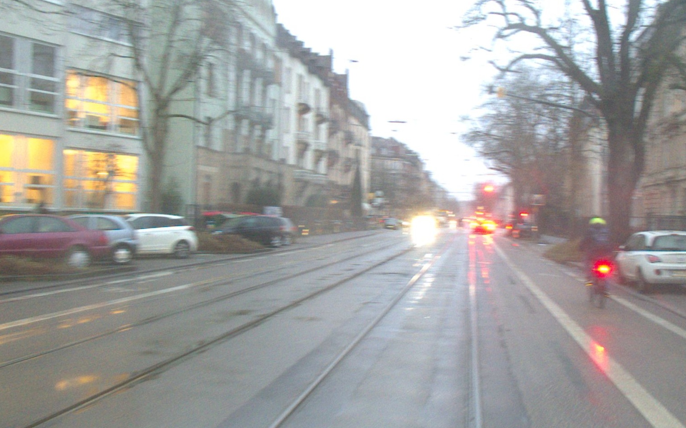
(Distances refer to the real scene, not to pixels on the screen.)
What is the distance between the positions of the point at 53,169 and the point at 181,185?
14580mm

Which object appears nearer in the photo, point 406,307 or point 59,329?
point 59,329

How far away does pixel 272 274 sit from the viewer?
18.5 metres

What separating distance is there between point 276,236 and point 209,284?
19273mm

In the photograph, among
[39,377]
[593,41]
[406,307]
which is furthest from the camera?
[593,41]

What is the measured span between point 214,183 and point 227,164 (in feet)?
6.11

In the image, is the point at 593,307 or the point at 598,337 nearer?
the point at 598,337

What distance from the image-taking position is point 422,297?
13.8m

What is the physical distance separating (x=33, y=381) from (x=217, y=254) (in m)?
21.0

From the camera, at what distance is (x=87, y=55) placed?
35.7 meters

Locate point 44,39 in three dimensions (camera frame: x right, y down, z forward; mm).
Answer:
(-12287, -6843, 29806)

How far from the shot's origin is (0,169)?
28.5 metres

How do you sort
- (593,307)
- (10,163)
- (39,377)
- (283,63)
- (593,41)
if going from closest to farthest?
(39,377)
(593,307)
(593,41)
(10,163)
(283,63)

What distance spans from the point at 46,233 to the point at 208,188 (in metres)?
30.6

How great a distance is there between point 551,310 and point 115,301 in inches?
293

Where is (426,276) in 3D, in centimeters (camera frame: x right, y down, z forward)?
(218, 156, 1895)

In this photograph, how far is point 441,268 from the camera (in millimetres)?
22693

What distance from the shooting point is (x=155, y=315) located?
10388 millimetres

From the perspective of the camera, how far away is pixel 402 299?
44.7 ft

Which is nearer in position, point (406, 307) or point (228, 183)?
point (406, 307)

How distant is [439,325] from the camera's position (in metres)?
10.4

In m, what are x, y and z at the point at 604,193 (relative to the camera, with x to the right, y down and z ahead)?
(9.60, -0.72, 26.61)

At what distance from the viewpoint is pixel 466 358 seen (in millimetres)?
8109
